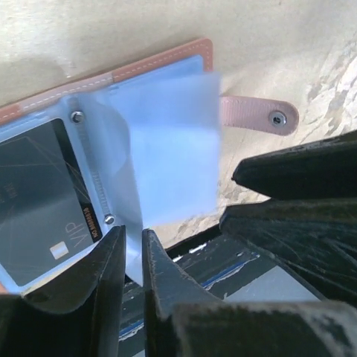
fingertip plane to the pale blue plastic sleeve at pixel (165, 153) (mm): 55
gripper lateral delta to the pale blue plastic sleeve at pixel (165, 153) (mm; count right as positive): 17
